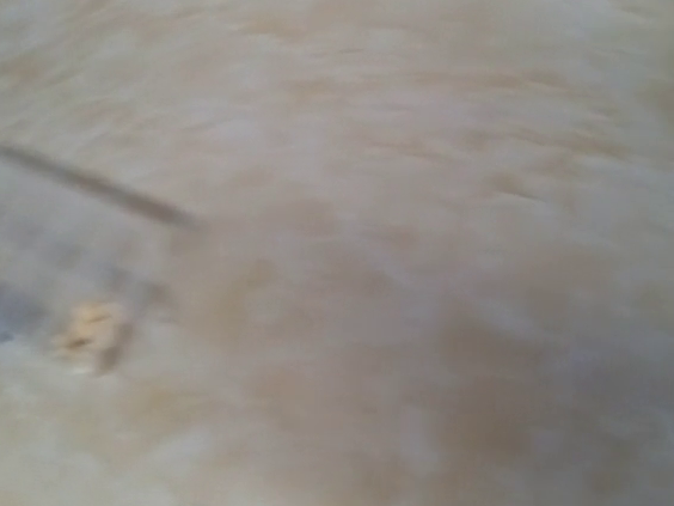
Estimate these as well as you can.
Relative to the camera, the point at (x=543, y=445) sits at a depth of 8 in.
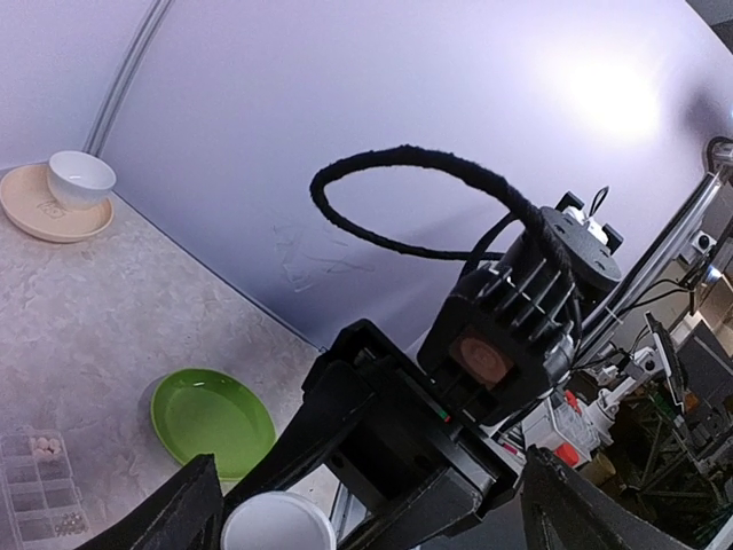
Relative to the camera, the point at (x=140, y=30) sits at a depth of 23 in.
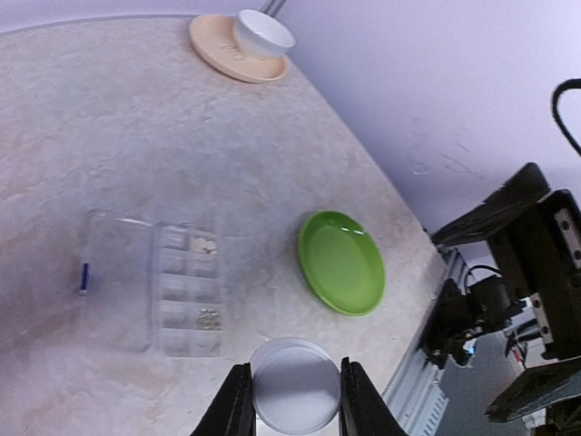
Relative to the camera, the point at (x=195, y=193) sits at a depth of 14 in.
